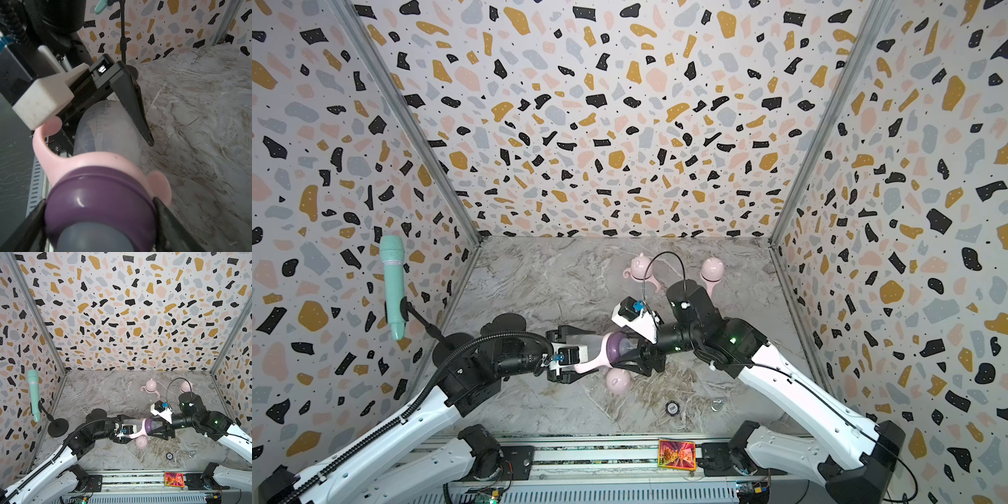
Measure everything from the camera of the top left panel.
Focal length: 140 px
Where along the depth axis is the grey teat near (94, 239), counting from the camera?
6.4cm
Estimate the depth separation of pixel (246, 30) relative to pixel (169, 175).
26.4cm
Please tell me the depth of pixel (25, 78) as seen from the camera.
7.0cm
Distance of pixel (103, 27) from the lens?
57.8cm
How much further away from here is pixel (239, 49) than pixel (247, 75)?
10.4cm
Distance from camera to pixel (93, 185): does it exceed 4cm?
Yes
